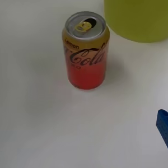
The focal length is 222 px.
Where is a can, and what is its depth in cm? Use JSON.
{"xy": [86, 50], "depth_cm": 28.3}
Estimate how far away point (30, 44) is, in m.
0.439
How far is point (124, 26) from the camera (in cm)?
41.3
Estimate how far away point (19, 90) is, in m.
0.372
